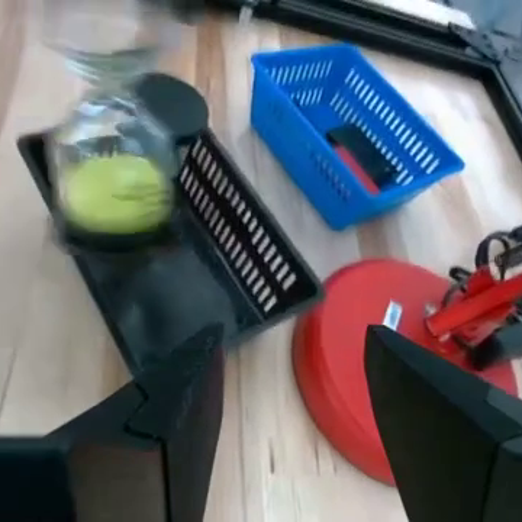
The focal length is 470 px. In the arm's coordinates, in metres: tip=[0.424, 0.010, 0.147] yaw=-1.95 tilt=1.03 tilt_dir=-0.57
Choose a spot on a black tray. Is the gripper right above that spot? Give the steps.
Black tray: pixel (221, 238)
Going straight down, the gripper lands at: (177, 486)
Offset right in the image ≈ 0.012 m
Offset up in the image ≈ 0.149 m
Image right, in the arm's axes = (cos(yaw), sin(yaw)) = (cos(-1.95), sin(-1.95)) = (-0.370, -0.929)
Image up, in the arm's axes = (-sin(yaw), cos(yaw)) = (0.929, -0.370)
Move = offset right · image right + offset up · image up = 0.012 · (-0.370, -0.929) + 0.149 · (0.929, -0.370) = (0.134, -0.066) m
Target = tip + move = (0.424, 0.010) + (0.134, -0.066) = (0.558, -0.056) m
Length of the move = √(0.134² + (-0.066)²) = 0.149 m
Lined up (within 0.02 m)? 0.149 ≥ 0.02, so no
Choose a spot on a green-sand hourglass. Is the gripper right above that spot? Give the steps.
Green-sand hourglass: pixel (119, 173)
Going straight down, the gripper lands at: (177, 486)
Offset right in the image ≈ -0.054 m
Offset up in the image ≈ 0.122 m
Image right, in the arm's axes = (cos(yaw), sin(yaw)) = (cos(-1.95), sin(-1.95)) = (-0.370, -0.929)
Image up, in the arm's axes = (-sin(yaw), cos(yaw)) = (0.929, -0.370)
Move = offset right · image right + offset up · image up = -0.054 · (-0.370, -0.929) + 0.122 · (0.929, -0.370) = (0.133, 0.005) m
Target = tip + move = (0.424, 0.010) + (0.133, 0.005) = (0.557, 0.015) m
Length of the move = √(0.133² + 0.005²) = 0.133 m
Lined up (within 0.02 m)? 0.133 ≥ 0.02, so no
